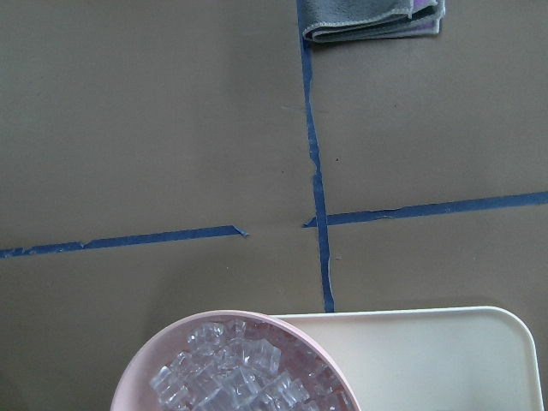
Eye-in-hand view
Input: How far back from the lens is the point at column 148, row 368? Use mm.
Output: 331
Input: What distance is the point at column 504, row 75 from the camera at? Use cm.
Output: 36.0
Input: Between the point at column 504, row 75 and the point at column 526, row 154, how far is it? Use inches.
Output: 2.9
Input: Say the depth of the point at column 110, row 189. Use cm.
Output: 44.6
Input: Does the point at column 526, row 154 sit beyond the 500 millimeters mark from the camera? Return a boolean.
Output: false
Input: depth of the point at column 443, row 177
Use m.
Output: 0.365
